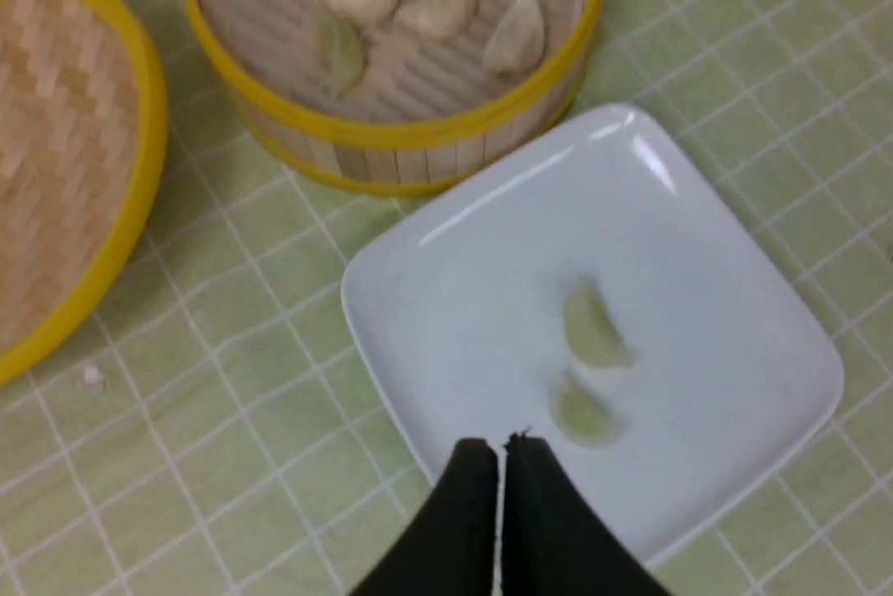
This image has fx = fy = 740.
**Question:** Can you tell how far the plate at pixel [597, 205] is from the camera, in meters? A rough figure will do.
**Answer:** 0.48 meters.

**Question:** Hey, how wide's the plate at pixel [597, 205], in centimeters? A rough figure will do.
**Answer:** 24 centimeters.

